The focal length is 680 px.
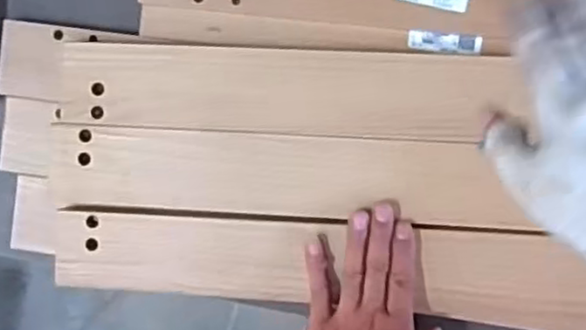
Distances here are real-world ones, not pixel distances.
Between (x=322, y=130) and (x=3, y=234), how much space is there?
0.30m

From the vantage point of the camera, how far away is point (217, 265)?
590 mm

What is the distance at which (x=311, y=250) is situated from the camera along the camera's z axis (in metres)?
0.56

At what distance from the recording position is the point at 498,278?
23.29 inches

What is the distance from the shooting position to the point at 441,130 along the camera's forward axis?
553mm

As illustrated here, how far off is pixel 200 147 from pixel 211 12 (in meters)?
0.11

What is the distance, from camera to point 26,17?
2.023ft

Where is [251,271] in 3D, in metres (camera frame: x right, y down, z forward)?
(-0.035, 0.090, 0.586)

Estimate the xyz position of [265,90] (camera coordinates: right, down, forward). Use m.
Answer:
(-0.023, -0.062, 0.565)

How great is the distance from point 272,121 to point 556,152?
24.1cm

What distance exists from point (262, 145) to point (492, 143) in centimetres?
20.7

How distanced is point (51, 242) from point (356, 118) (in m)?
0.28

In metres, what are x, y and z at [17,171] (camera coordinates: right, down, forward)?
(-0.244, 0.005, 0.613)

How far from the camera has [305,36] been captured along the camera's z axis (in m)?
0.57

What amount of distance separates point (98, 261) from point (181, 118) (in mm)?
143

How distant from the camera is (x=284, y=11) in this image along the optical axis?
56.4cm

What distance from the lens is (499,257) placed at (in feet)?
1.95

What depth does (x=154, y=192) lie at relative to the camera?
58.8 cm
